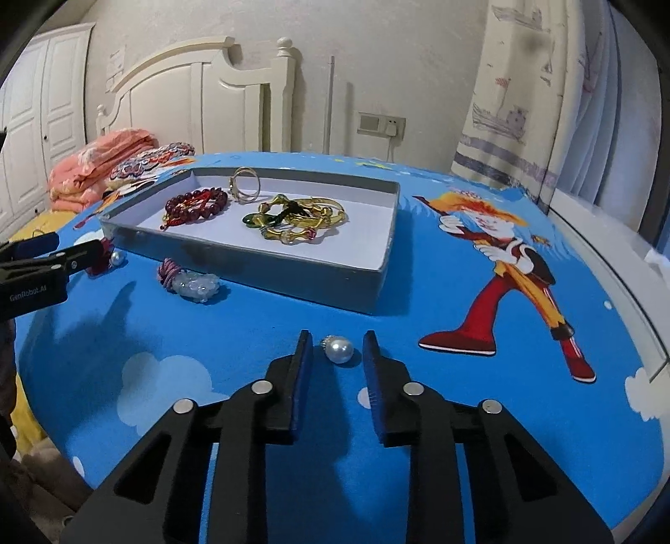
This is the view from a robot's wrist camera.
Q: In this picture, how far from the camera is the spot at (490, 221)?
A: 11.7 inches
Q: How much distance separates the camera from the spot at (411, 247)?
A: 8.7 inches
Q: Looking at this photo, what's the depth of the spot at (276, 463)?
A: 3.3 inches
